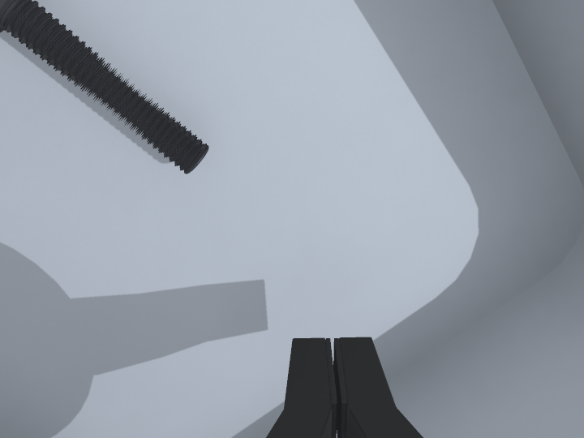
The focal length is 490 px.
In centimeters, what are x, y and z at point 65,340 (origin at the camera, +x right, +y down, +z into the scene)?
(-7.2, 3.8, 15.6)

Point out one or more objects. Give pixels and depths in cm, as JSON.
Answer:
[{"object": "bolt", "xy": [100, 80], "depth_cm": 11.4}, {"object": "bin", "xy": [297, 216], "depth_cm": 14.9}]

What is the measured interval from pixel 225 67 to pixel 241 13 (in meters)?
0.014

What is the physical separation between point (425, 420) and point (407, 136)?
93 mm

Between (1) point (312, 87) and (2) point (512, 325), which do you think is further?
(2) point (512, 325)

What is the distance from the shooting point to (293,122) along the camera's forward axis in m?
0.137

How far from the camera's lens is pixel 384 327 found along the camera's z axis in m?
0.172

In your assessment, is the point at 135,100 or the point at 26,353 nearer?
the point at 135,100

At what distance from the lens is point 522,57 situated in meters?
0.137

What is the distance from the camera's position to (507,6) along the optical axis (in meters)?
0.126

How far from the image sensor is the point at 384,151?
144 mm

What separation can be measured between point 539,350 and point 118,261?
13.4 centimetres

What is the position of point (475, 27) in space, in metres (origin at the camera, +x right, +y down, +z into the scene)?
(0.050, -0.052, 0.133)

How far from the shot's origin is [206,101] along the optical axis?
13.1 cm

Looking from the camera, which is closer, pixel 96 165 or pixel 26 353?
pixel 96 165

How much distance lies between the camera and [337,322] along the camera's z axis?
168mm

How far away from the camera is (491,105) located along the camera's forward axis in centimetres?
14.3

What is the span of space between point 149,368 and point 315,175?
0.086 metres
